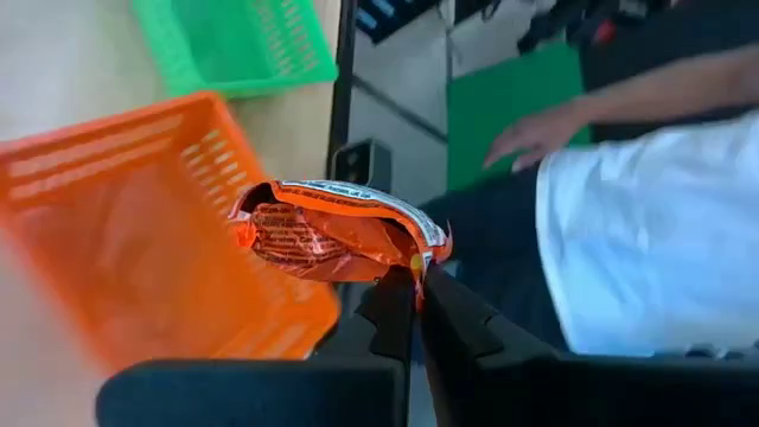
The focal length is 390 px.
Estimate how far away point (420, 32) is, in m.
2.13
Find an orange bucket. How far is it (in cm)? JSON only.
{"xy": [122, 185], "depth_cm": 21.9}
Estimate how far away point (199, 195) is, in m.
0.25
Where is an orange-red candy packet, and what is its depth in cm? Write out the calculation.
Pixel: (327, 229)
Edge pixels: (339, 280), (340, 183)
Apparent span = sqrt((340 - 339)^2 + (280 - 183)^2) = 97 px
Physical span: about 2.7 cm
Depth = focal length * physical span / apparent span = 390 * 2.7 / 97 = 10.9 cm
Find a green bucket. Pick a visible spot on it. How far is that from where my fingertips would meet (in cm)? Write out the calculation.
Where the fingertips would meet: pixel (417, 284), depth: about 11.0 cm
Green bucket: pixel (241, 48), depth: about 29.7 cm
Forward = object depth - fingertip depth = 29.7 - 11.0 = 18.7 cm
Right of the fingertips: about -12.0 cm
Down from the fingertips: about -15.1 cm
Total distance = sqrt(forward^2 + right^2 + down^2) = sqrt(18.7^2 + (-12.0)^2 + (-15.1)^2) = 26.9 cm
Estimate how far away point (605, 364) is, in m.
0.04
